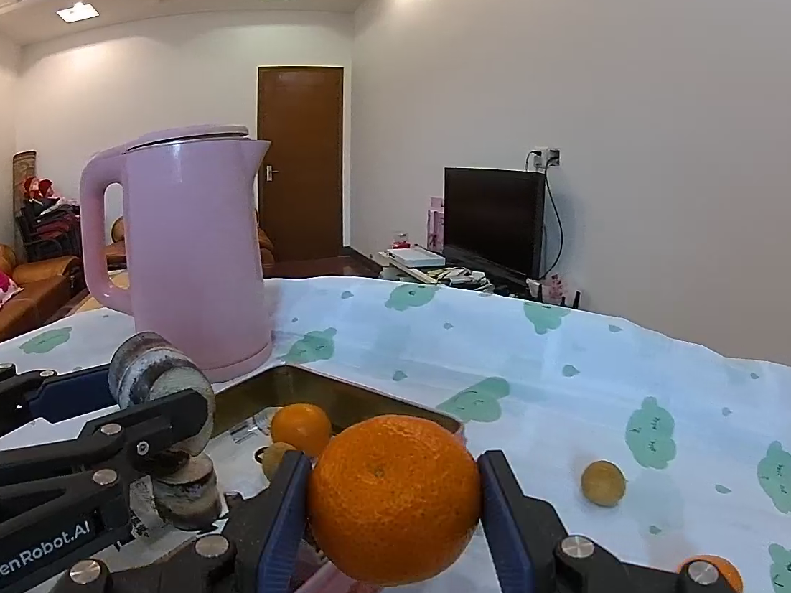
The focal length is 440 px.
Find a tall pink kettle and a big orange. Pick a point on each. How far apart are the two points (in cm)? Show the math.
Tall pink kettle: at (188, 181), depth ≈ 31.8 cm
Big orange: at (395, 489), depth ≈ 9.9 cm
Gap in the image plane ≈ 23.8 cm
Depth gap = 31.8 − 9.9 = 21.9 cm
Distance = √(gap in the image plane² + depth gap²) = √(23.8² + 21.9²) = 32.3 cm
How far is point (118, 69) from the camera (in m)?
2.98
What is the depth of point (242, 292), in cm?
37.9
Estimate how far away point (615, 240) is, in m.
1.41
